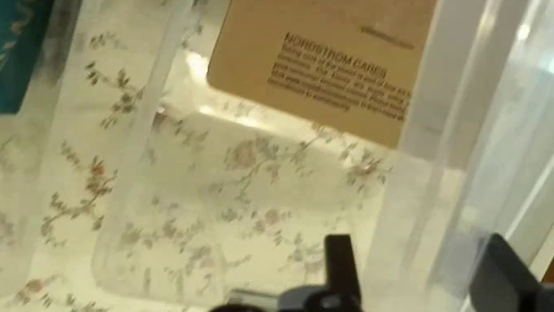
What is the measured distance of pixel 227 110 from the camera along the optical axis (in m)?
0.724

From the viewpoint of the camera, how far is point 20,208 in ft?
2.443

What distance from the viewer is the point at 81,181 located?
74.2 centimetres

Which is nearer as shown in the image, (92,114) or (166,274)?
(92,114)

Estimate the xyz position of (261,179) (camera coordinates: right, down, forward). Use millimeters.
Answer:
(-19, 31, 790)

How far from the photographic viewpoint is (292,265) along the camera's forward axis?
88.6 centimetres

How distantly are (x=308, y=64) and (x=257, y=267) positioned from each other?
43.4 centimetres

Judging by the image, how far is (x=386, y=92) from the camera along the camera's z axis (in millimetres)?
545

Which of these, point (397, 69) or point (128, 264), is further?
point (128, 264)

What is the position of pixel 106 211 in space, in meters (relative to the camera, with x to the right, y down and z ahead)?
(-0.214, 0.071, 0.765)

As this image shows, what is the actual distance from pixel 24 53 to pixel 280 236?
47.1 cm

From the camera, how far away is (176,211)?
0.795 metres

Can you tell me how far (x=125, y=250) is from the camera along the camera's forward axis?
81.8 centimetres

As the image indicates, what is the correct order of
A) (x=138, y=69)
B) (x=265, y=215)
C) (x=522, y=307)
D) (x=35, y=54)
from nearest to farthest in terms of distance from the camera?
(x=522, y=307), (x=35, y=54), (x=138, y=69), (x=265, y=215)

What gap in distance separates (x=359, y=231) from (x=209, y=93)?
314 mm

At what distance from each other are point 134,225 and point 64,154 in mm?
137

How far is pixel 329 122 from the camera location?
1.795 ft

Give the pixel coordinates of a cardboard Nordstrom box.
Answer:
[339,32]
